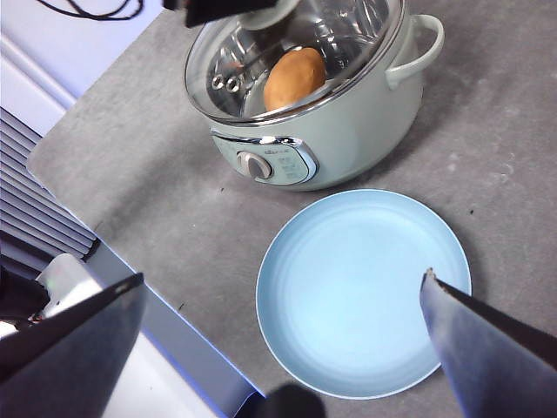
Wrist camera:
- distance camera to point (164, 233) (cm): 53.0
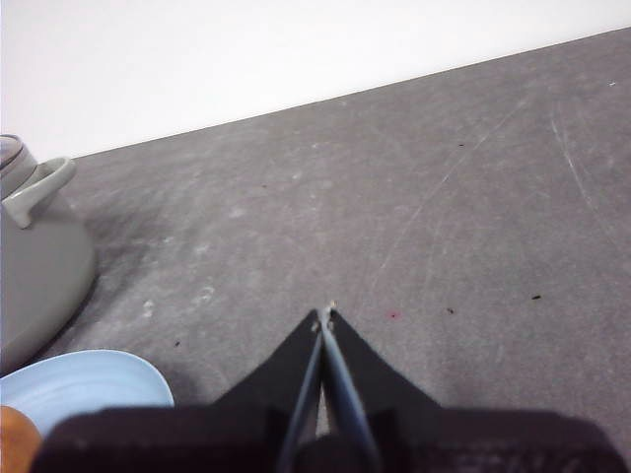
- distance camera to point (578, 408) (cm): 21.4
